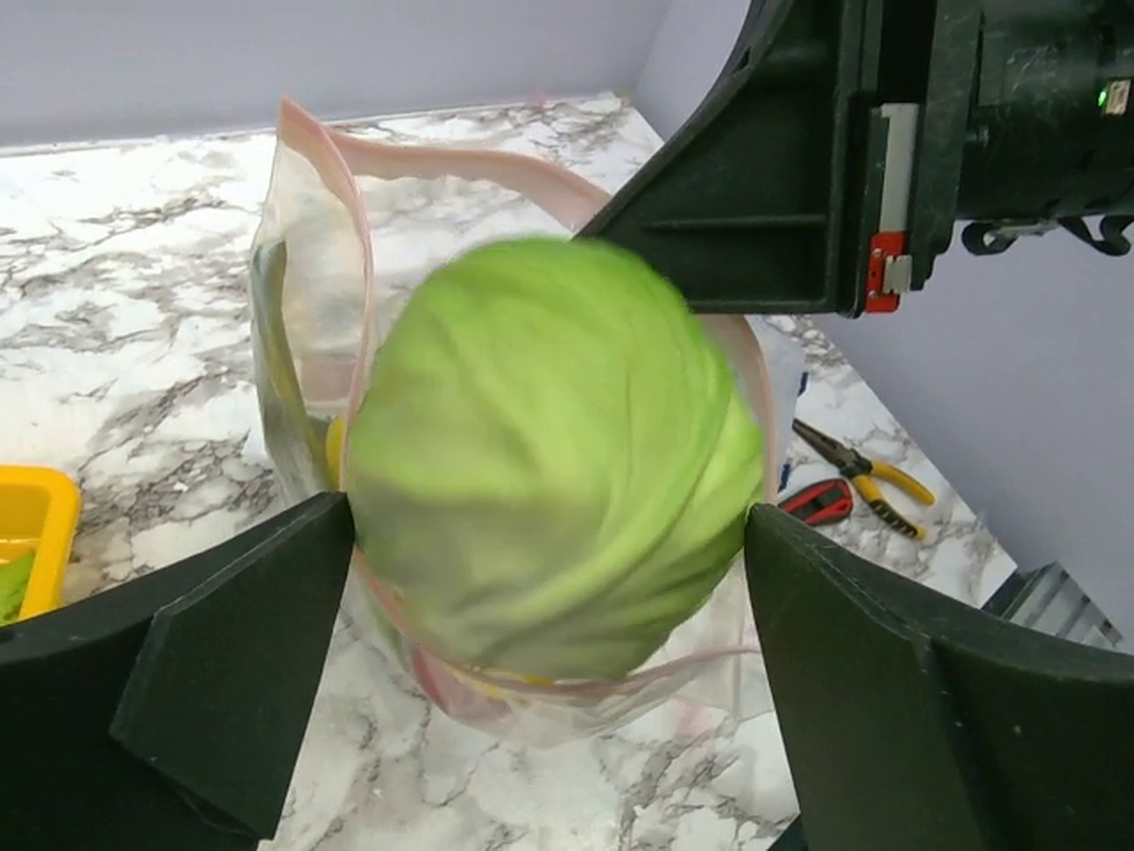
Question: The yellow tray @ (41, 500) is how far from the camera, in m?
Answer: About 0.362 metres

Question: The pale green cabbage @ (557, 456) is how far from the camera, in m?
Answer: About 0.121 metres

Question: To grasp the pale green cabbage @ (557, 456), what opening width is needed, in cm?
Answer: About 7.9 centimetres

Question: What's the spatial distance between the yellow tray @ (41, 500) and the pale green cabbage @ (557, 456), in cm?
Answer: About 36.9 centimetres

